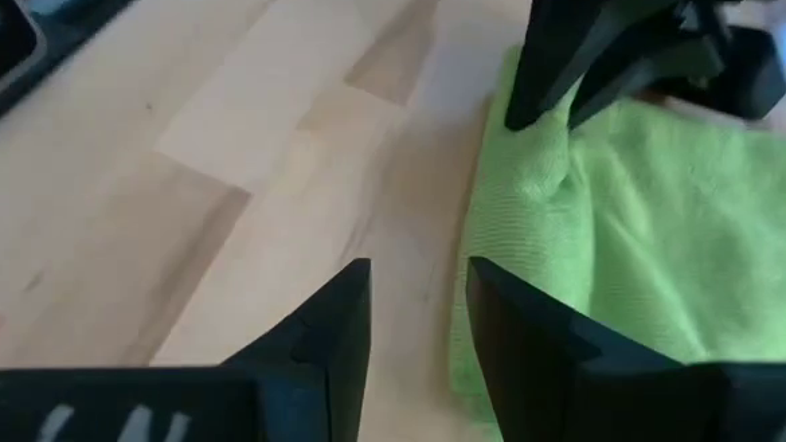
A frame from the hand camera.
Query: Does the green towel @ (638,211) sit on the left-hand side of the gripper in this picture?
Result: No
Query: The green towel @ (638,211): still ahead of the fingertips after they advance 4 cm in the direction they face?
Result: Yes
